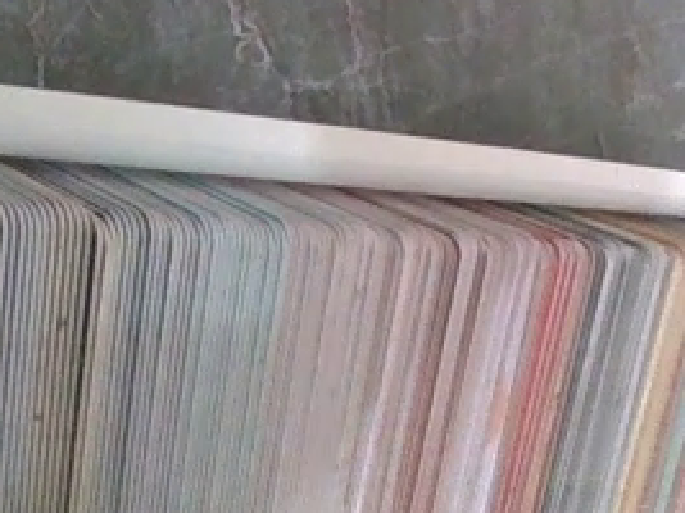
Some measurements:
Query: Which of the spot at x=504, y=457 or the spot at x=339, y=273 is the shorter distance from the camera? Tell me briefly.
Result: Closer: the spot at x=339, y=273
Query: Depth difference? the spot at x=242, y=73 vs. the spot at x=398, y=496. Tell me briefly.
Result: 2.7 cm more distance.
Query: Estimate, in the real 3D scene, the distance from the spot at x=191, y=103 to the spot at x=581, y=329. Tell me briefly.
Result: The distance is about 7.5 cm.
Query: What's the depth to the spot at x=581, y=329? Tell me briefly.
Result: I'd say 15.6 cm.
